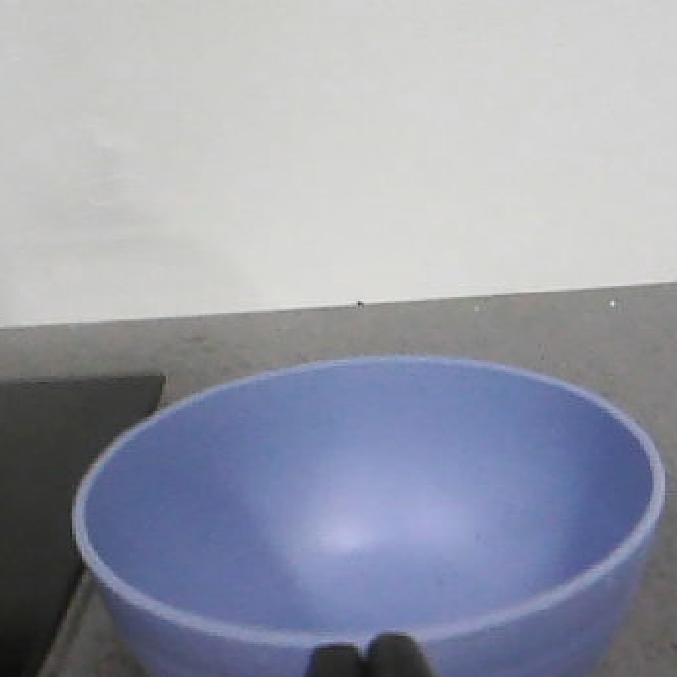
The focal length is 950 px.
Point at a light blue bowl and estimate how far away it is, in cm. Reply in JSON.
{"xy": [466, 507], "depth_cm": 31.3}
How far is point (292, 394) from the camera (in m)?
0.314
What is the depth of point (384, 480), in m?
0.329
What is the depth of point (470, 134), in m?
0.546
